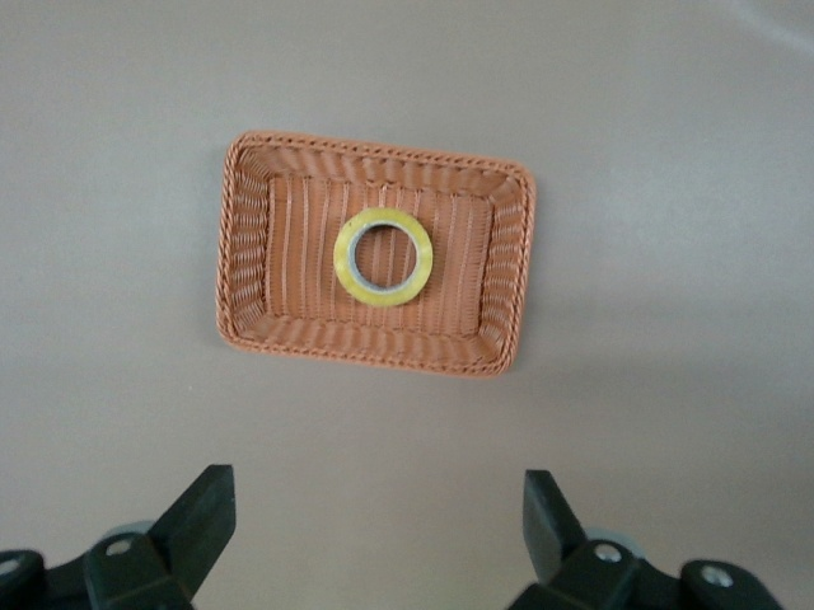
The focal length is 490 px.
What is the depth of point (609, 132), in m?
0.59
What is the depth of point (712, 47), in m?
0.58
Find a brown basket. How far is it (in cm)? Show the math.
Position in the image: (293, 184)
Edge pixels: (220, 236), (527, 272)
Apparent size = sqrt((527 - 220)^2 + (272 - 236)^2) = 309 px
Physical size: about 34.5 cm
Depth = focal length * physical size / apparent size = 490 * 34.5 / 309 = 54.7 cm
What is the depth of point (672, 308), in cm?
62.4
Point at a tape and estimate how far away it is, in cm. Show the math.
Position in the image: (374, 295)
Edge pixels: (382, 207), (382, 306)
Apparent size = 306 - 207 = 99 px
Physical size: about 11.2 cm
Depth = focal length * physical size / apparent size = 490 * 11.2 / 99 = 55.4 cm
